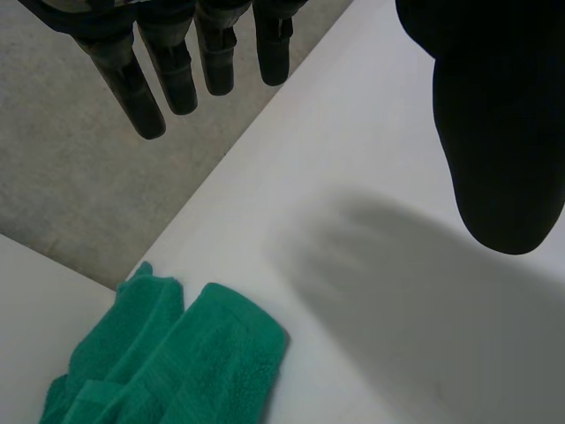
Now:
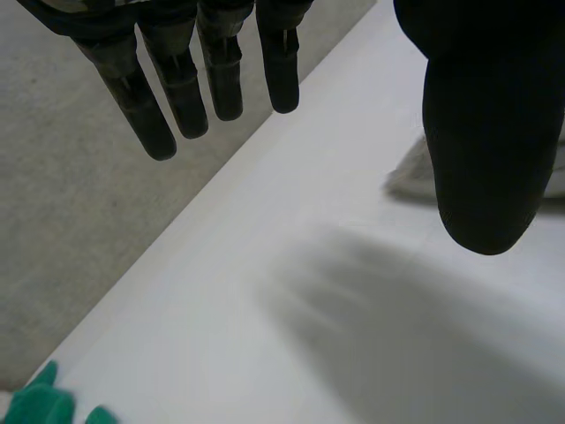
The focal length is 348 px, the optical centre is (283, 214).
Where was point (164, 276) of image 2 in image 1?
[252, 172]
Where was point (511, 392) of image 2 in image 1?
out of view
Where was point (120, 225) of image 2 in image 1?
[196, 132]
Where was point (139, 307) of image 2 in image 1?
[230, 203]
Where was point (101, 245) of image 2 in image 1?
[179, 152]
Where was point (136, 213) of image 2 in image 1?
[211, 119]
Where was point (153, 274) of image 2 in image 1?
[237, 174]
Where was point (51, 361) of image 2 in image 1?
[144, 262]
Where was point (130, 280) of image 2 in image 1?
[211, 185]
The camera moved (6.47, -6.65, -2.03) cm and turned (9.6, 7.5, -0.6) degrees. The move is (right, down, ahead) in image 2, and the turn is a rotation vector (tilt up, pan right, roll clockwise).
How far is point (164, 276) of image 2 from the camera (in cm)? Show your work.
In image 1: (252, 172)
Lens distortion: small
Without the rotation = (252, 172) rotated by (-9.6, -7.5, 0.6) degrees = (206, 230)
Disparity in y = 230 - 276 = -46 px
Pixels from centre = 230 - 214 = 16 px
Depth = (focal length * move down - pixels from centre * move ahead) / disparity = (348 * (-6.65) - 16 * (-2.03)) / (-46) = (-2314.2 - (-32.48)) / (-46) = -2281.72 / (-46) = 49.6 cm
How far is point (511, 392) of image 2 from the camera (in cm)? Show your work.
In image 1: out of view, so can't triangulate
Depth ≈ 14.2 cm
